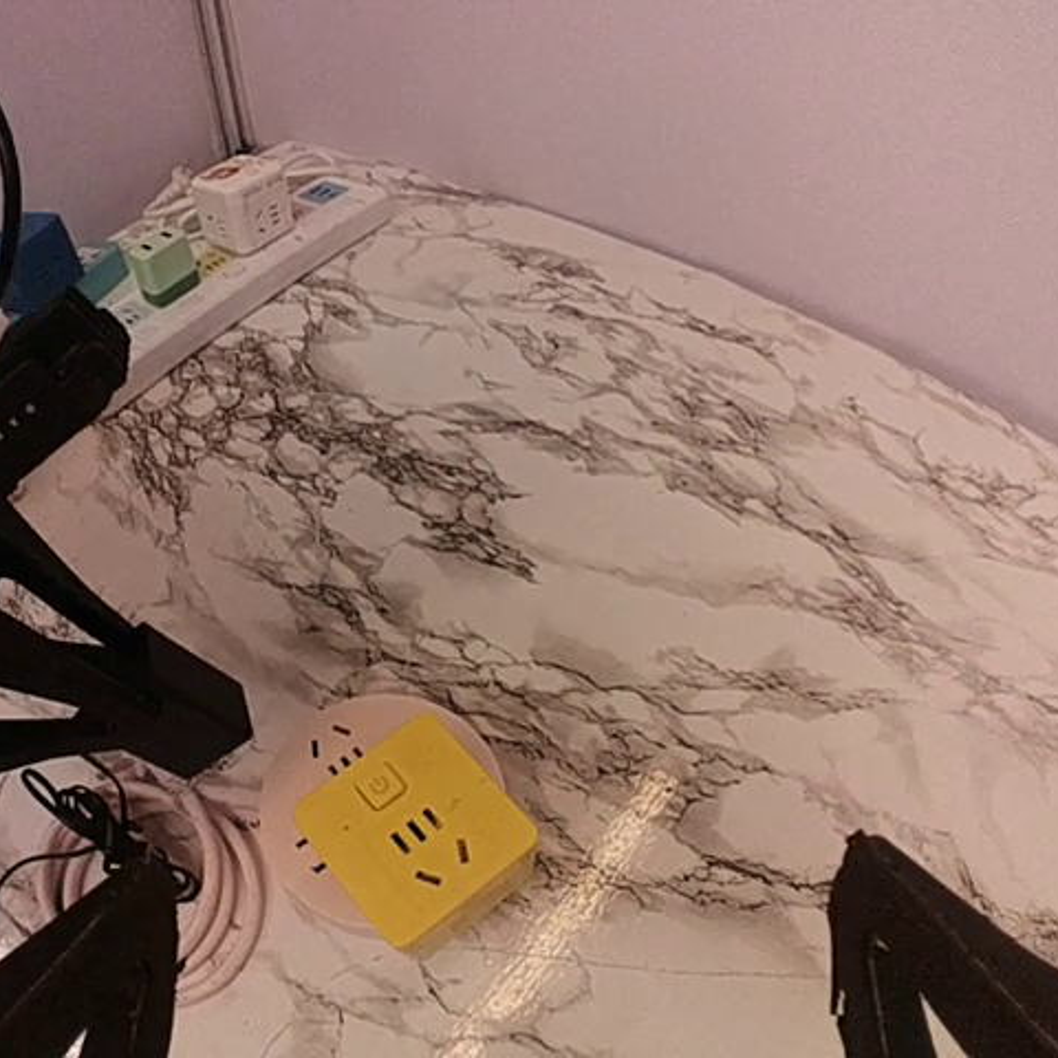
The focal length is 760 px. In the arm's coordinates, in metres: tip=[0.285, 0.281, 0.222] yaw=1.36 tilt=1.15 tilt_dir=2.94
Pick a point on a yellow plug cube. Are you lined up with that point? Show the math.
Yellow plug cube: at (426, 843)
Spot straight below the gripper: (502, 1005)
Error right in the image ≈ -0.023 m
Error up in the image ≈ 0.046 m
Image right, in the arm's axes = (cos(yaw), sin(yaw)) = (cos(1.36), sin(1.36)) = (0.209, 0.978)
Image up, in the arm's axes = (-sin(yaw), cos(yaw)) = (-0.978, 0.209)
Move = error right * image right + error up * image up = -0.023 * (0.209, 0.978) + 0.046 * (-0.978, 0.209) = (-0.050, -0.013) m
New position = tip + move = (0.285, 0.281) + (-0.050, -0.013) = (0.235, 0.268) m
Distance to move = sqrt((-0.050)^2 + (-0.013)^2) = 0.052 m
Lined up (within 0.02 m)? 0.052 >= 0.02, so no
